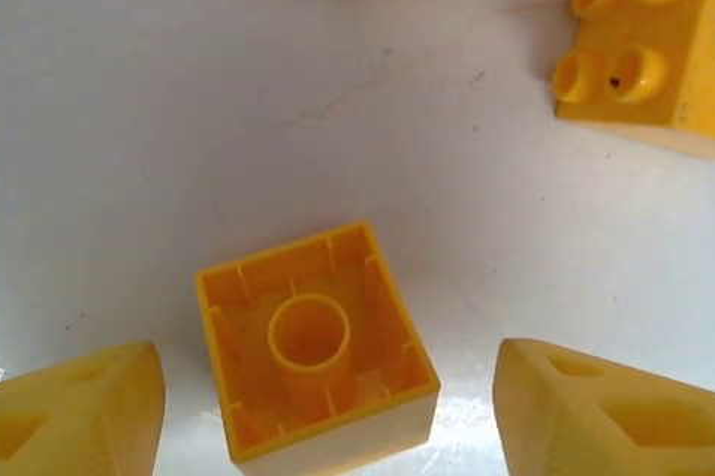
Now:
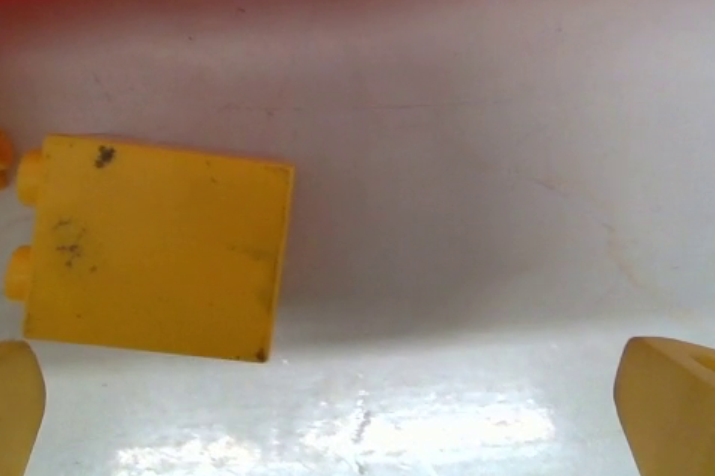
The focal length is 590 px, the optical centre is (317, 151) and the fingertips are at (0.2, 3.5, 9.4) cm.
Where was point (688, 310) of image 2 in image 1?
out of view
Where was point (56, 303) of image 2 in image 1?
[709, 95]
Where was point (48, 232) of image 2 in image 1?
[714, 22]
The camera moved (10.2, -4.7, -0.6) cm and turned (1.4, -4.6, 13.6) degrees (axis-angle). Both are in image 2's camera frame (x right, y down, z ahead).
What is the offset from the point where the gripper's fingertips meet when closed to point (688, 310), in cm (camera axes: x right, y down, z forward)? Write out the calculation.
Match in image 1: out of view, so can't triangulate
Depth ≈ 13.4 cm
Right of the camera = (x - centre x) * depth / focal length = (688 - 317) * 13.4 / 590 = 8.4 cm
Down from the camera = (y - centre y) * depth / focal length = (310 - 151) * 13.4 / 590 = 3.6 cm
Offset = (right, down, depth) - fingertips = (8.4, 3.6, 13.4) - (0.2, 3.5, 9.4) = (8.2, 0.1, 4.0) cm
Between the fingers? no
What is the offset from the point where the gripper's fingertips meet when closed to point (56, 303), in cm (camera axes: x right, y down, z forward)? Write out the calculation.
Match in image 1: (709, 95)
Lens distortion: small
With the camera's turn undone = (709, 95) rotated by (-1.4, 4.6, -13.6) degrees = (755, 5)
Shift in x = 755 - 56 = 699 px
Pixels from centre = 755 - 317 = 438 px
Depth = (focal length * move right - pixels from centre * move ahead) / shift = (590 * 10.2 - 438 * (-0.6)) / 699 = (6018 - (-262.8)) / 699 = 6280.8 / 699 = 9.0 cm
Right of the camera = (x - centre x) * depth / focal length = (56 - 317) * 9.0 / 590 = -4.0 cm
Down from the camera = (y - centre y) * depth / focal length = (303 - 151) * 9.0 / 590 = 2.3 cm
Offset = (right, down, depth) - fingertips = (-4.0, 2.3, 9.0) - (0.2, 3.5, 9.4) = (-4.2, -1.2, -0.4) cm
Between the fingers? maybe
